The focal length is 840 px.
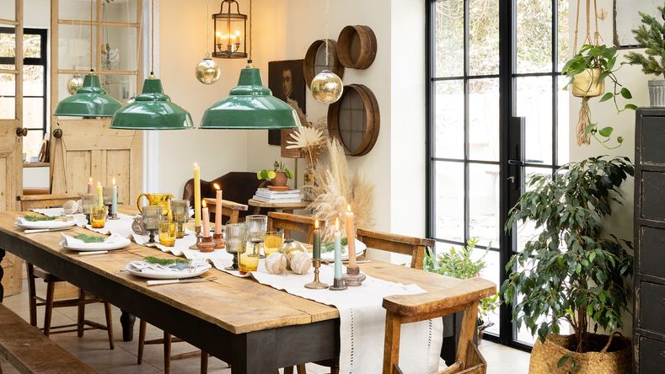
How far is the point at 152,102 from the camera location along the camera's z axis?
3.55 meters

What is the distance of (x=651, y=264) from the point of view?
3.54 m

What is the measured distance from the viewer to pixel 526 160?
16.4 ft

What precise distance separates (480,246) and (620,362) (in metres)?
1.60

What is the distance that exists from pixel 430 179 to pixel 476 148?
53 centimetres

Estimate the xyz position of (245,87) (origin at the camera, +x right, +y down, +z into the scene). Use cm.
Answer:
(-32, -37, 309)

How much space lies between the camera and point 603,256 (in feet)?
12.4

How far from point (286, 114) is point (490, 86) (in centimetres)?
249

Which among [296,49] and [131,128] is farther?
[296,49]

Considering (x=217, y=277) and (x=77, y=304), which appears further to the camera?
(x=77, y=304)

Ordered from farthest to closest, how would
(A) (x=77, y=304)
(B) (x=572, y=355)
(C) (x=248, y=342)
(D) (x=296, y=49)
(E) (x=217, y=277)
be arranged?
(D) (x=296, y=49) → (A) (x=77, y=304) → (B) (x=572, y=355) → (E) (x=217, y=277) → (C) (x=248, y=342)

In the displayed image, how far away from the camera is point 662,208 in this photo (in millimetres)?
3487

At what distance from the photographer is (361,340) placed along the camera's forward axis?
268 cm

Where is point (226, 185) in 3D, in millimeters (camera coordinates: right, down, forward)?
(-878, -12, 6962)

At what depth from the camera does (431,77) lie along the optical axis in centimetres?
571

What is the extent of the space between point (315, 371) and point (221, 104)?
6.92 ft

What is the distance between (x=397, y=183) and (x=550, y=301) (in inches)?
76.4

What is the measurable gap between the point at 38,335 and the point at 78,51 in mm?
3437

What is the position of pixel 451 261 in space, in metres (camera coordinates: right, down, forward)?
(0.70, 0.44, 4.97)

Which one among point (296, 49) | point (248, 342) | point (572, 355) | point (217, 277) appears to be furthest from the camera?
point (296, 49)

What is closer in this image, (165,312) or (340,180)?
(165,312)

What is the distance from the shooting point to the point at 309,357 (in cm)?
265

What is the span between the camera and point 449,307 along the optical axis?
8.13 feet
